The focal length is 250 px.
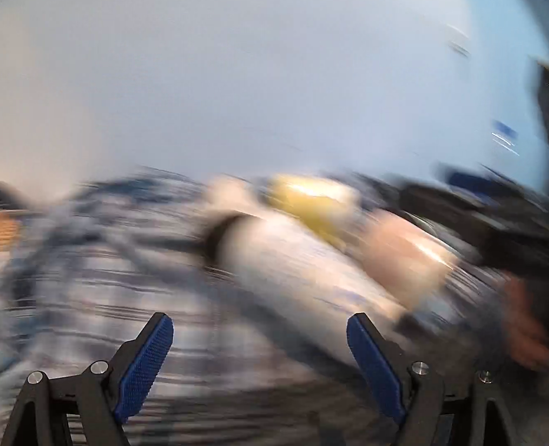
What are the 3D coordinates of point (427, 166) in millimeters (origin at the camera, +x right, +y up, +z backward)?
(532, 206, -751)

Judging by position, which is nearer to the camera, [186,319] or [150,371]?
[150,371]

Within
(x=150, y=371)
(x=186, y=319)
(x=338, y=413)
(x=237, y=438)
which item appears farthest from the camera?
(x=186, y=319)

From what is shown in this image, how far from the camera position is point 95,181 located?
1.419ft

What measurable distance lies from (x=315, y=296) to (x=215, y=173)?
42.8cm

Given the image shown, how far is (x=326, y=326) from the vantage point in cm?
17.0

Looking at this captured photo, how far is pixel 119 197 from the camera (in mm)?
417

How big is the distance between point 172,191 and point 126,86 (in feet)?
0.796

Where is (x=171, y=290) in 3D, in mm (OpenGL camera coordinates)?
(-114, -73, -256)

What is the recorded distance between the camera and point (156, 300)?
0.241 metres

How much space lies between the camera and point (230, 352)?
0.196 m

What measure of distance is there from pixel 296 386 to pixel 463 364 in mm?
174

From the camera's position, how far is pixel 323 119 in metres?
0.561

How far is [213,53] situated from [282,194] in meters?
0.340

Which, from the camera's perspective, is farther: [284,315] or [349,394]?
[284,315]

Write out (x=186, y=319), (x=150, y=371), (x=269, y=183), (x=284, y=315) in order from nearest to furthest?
1. (x=150, y=371)
2. (x=284, y=315)
3. (x=186, y=319)
4. (x=269, y=183)

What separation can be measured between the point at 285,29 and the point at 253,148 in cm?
28.9

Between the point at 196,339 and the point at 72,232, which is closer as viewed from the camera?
the point at 196,339

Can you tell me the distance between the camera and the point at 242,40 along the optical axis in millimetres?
416

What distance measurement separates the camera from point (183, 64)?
15.92 inches

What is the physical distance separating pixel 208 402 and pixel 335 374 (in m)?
0.101

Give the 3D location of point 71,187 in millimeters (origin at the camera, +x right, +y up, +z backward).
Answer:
(-444, 92, -423)

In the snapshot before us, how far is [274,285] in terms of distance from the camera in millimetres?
197
